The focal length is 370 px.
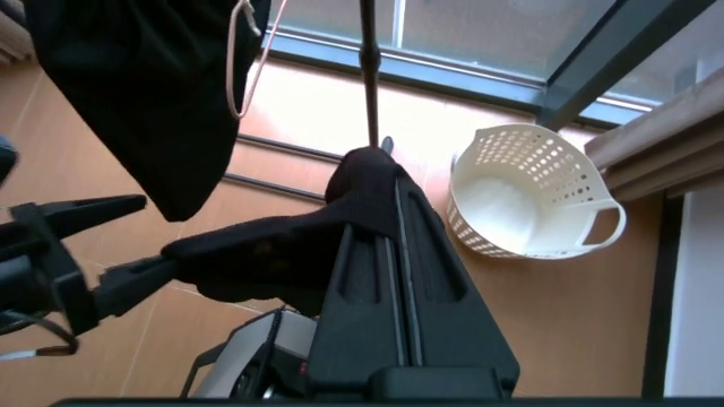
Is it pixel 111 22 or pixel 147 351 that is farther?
pixel 147 351

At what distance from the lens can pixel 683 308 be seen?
109.3 centimetres

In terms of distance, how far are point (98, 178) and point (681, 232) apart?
2098 millimetres

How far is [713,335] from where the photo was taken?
3.192 feet

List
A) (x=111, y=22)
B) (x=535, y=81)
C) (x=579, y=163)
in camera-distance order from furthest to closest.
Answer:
1. (x=535, y=81)
2. (x=579, y=163)
3. (x=111, y=22)

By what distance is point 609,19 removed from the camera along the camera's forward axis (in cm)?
93.3

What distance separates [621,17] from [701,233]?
0.712 metres

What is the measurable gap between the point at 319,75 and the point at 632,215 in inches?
50.28

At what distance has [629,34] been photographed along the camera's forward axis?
2.678 ft

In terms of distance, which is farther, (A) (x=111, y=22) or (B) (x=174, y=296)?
(B) (x=174, y=296)

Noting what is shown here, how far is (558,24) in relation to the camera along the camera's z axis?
41.29 inches

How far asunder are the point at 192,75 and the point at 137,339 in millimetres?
1152

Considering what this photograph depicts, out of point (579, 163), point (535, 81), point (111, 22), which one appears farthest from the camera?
point (535, 81)

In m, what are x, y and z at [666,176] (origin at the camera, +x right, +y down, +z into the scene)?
(0.868, -0.083, 1.014)

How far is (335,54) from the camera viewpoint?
4.602ft

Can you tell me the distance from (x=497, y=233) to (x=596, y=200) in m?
0.347

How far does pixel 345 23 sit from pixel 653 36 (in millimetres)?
932

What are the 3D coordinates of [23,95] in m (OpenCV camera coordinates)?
(-1.430, -0.473, 1.533)

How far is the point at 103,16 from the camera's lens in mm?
371

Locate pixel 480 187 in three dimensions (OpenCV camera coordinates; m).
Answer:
(0.432, -0.068, 1.300)

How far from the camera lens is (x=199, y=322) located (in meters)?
1.279

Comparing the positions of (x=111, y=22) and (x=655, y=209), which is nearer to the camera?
(x=111, y=22)

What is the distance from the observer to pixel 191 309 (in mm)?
1291
